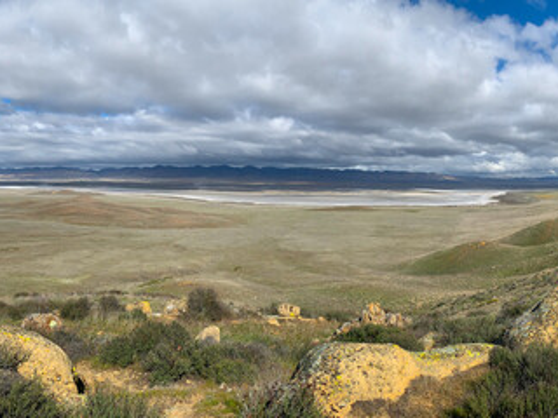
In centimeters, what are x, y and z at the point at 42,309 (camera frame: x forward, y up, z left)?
(1482, -322, 755)

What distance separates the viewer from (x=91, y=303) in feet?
51.6

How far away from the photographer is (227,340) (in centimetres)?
1012

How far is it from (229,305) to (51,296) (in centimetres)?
709

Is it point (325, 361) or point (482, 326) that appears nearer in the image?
point (325, 361)

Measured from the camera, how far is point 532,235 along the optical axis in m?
45.7

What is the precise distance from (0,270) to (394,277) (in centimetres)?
2638

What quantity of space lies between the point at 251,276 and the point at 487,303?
18570 mm

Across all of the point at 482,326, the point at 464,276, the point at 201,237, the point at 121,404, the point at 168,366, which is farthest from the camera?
the point at 201,237

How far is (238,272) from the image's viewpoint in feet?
121

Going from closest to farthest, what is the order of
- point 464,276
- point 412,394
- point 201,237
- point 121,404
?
1. point 121,404
2. point 412,394
3. point 464,276
4. point 201,237

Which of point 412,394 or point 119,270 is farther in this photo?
point 119,270

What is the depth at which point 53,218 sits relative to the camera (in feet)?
232

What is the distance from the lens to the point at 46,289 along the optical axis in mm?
25766

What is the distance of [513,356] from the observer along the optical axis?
18.6ft

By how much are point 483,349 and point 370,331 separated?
3.76m

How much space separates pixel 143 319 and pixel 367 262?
3218 cm

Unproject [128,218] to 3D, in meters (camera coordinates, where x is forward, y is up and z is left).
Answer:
(74.51, -1.53, 23.66)

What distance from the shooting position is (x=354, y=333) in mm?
9866

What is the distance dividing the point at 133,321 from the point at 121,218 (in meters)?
64.6

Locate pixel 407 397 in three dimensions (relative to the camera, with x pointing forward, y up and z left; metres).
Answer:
(5.32, -1.93, -1.26)

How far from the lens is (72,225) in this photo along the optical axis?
6340 cm

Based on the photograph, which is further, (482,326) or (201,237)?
(201,237)
